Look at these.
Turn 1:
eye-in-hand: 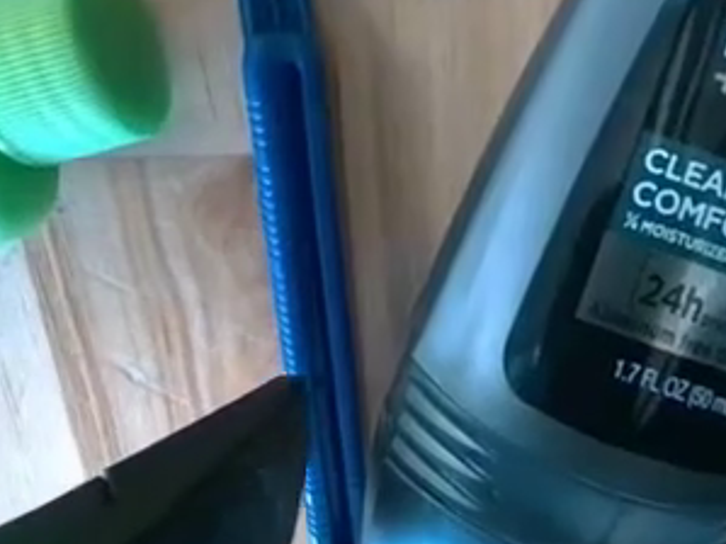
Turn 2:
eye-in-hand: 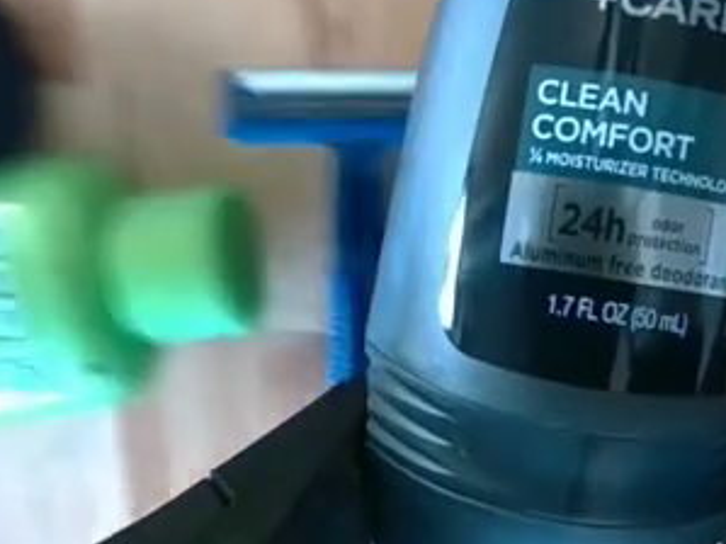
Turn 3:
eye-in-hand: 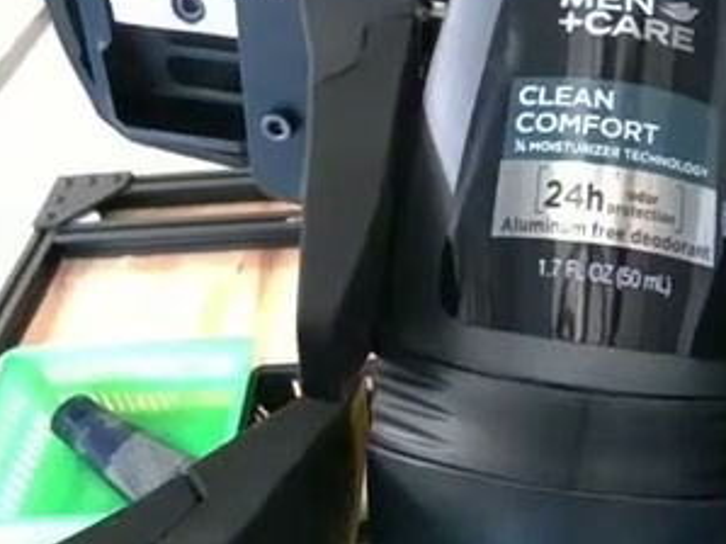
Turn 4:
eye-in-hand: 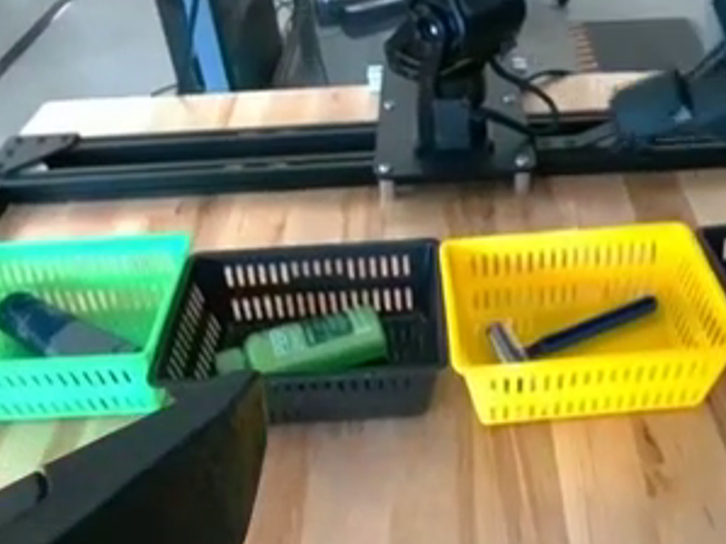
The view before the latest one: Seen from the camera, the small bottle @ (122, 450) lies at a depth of 46 centimetres.
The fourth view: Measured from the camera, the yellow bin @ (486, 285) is 49 centimetres away.
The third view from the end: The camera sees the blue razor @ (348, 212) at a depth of 13 centimetres.
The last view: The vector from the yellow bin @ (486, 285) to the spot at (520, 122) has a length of 21 centimetres.
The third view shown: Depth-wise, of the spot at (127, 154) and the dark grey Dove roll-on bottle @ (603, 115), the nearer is the dark grey Dove roll-on bottle @ (603, 115).
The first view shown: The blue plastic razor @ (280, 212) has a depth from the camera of 11 centimetres.
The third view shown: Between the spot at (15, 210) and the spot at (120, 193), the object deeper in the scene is the spot at (15, 210).
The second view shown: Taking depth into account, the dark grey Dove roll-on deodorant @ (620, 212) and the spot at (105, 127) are 9 centimetres apart.
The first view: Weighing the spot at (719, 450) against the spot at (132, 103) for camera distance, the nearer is the spot at (719, 450).
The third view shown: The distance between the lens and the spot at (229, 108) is 15 centimetres.
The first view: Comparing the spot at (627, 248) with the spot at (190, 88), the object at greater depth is the spot at (190, 88).
